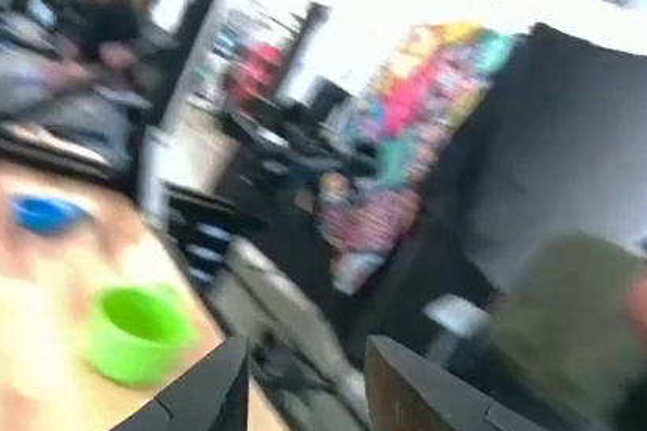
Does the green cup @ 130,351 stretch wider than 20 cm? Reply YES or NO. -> NO.
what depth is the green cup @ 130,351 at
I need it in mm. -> 374 mm.
